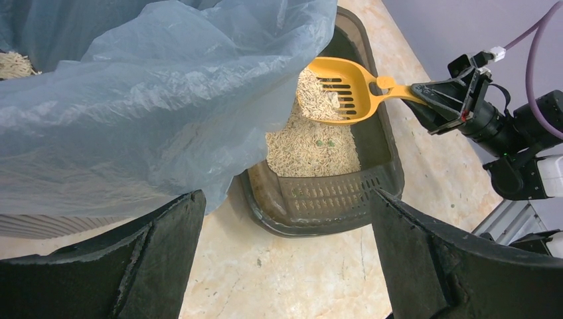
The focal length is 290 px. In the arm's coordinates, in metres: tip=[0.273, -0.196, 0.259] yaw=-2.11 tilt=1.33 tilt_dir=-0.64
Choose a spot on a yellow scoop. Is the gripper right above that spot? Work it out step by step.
Yellow scoop: at (344, 78)
Where the gripper would land: (210, 253)
Gap right in the image ≈ 0.146 m
Gap up in the image ≈ 0.237 m
Image right, in the arm's axes = (cos(yaw), sin(yaw)) = (cos(-2.11), sin(-2.11)) = (-0.513, -0.858)
Image up, in the arm's axes = (-sin(yaw), cos(yaw)) = (0.858, -0.513)
Move = gap right × image right + gap up × image up = 0.146 × (-0.513, -0.858) + 0.237 × (0.858, -0.513) = (0.128, -0.247) m
Goal = tip + move = (0.273, -0.196) + (0.128, -0.247) = (0.401, -0.443) m
Length of the move = √(0.128² + (-0.247)²) = 0.278 m
Lined up (within 0.02 m)? 0.278 ≥ 0.02, so no
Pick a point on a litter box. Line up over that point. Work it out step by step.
Litter box: at (301, 206)
Where the gripper would land: (210, 253)
Gap right in the image ≈ 0.091 m
Gap up in the image ≈ 0.051 m
Image right, in the arm's axes = (cos(yaw), sin(yaw)) = (cos(-2.11), sin(-2.11)) = (-0.513, -0.858)
Image up, in the arm's axes = (-sin(yaw), cos(yaw)) = (0.858, -0.513)
Move = gap right × image right + gap up × image up = 0.091 × (-0.513, -0.858) + 0.051 × (0.858, -0.513) = (-0.003, -0.104) m
Goal = tip + move = (0.273, -0.196) + (-0.003, -0.104) = (0.270, -0.300) m
Length of the move = √((-0.003)² + (-0.104)²) = 0.104 m
Lined up already (within 0.02 m)? 0.104 ≥ 0.02, so no
